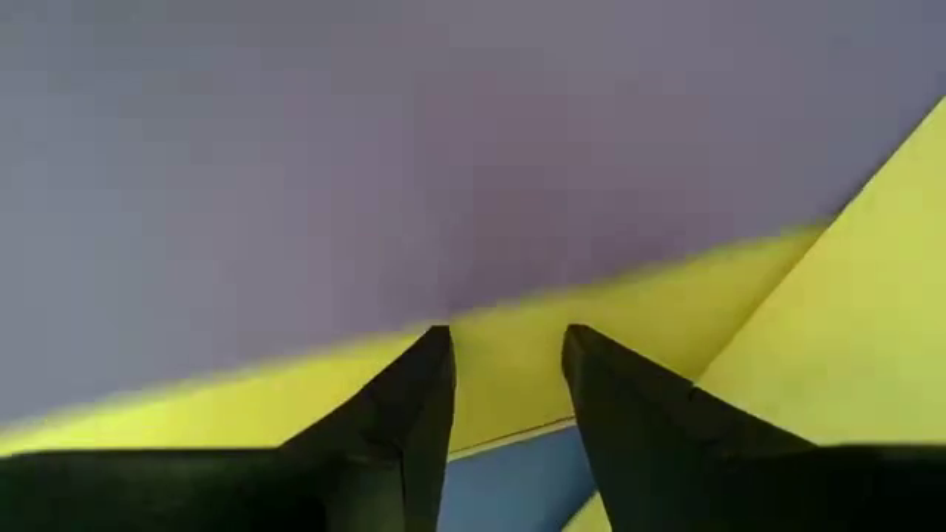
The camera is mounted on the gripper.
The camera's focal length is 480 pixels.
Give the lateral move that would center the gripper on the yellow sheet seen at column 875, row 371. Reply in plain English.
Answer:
The arm's lateral step to align the jaws with the yellow sheet seen at column 875, row 371 is 7.1 cm to the right.
